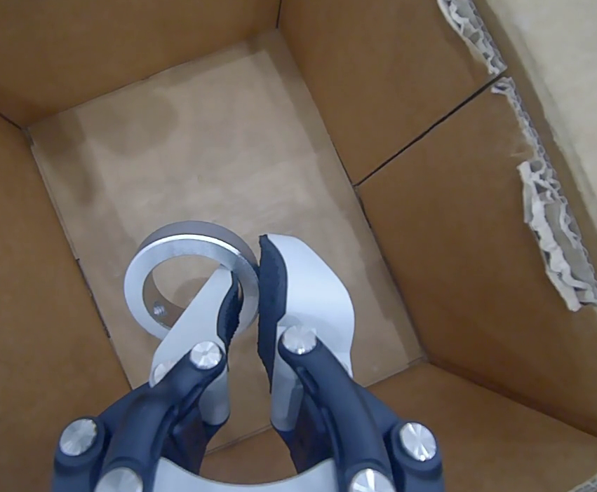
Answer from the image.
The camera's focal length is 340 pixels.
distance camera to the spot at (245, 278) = 11.9 cm
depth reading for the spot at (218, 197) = 24.8 cm
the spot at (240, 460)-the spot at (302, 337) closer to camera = The spot at (302, 337)
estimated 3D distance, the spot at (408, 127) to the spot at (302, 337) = 13.2 cm
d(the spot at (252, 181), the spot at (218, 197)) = 2.9 cm
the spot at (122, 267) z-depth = 23.4 cm
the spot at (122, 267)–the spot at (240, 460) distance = 16.1 cm
